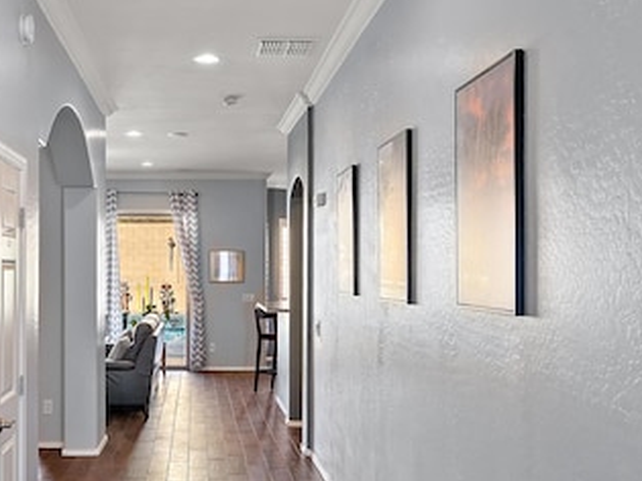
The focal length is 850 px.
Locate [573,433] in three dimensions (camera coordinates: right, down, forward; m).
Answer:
(0.57, 0.44, 2.02)

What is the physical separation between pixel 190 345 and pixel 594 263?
34.4 feet

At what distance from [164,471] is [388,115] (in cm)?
326

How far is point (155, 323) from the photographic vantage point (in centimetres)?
933

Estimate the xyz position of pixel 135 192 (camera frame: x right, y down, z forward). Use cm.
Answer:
(-263, -68, 1187)

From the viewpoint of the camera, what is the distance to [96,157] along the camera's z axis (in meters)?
6.11

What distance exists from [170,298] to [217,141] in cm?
402

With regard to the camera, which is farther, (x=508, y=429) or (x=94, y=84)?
(x=94, y=84)

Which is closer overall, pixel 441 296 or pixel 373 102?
pixel 441 296

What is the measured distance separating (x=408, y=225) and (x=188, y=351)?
8988mm

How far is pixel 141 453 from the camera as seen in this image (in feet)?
21.3

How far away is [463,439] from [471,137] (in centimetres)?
96

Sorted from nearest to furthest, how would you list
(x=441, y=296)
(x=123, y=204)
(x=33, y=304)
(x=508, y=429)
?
(x=508, y=429) < (x=441, y=296) < (x=33, y=304) < (x=123, y=204)

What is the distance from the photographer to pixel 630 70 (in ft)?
5.87

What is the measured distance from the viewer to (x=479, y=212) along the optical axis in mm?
2595

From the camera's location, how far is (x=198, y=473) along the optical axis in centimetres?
587

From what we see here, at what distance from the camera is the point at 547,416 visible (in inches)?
85.3

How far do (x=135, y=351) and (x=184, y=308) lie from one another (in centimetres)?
428

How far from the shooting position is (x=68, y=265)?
6262 millimetres

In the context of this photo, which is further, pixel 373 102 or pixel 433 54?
pixel 373 102

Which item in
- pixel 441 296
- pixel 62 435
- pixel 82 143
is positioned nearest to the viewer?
pixel 441 296

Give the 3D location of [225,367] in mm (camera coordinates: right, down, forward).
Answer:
(-1384, 1839, 12135)

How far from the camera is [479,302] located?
8.46 feet
